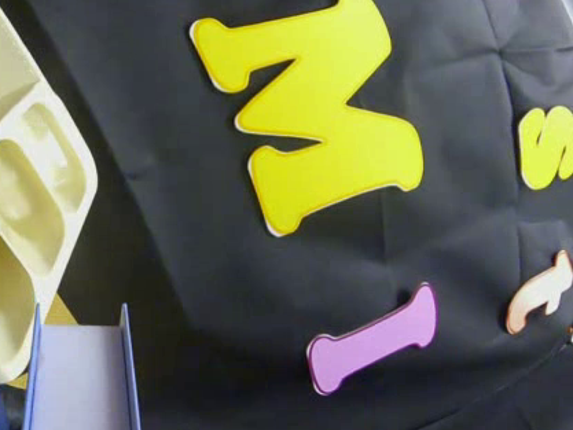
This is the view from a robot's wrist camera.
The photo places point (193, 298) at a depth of 25.5 inches.
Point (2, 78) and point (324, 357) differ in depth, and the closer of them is point (2, 78).
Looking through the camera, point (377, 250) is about 28.8 inches away.
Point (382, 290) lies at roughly 29.9 inches from the camera.
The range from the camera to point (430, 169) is 28.3 inches.
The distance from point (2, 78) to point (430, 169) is 25.4 inches.
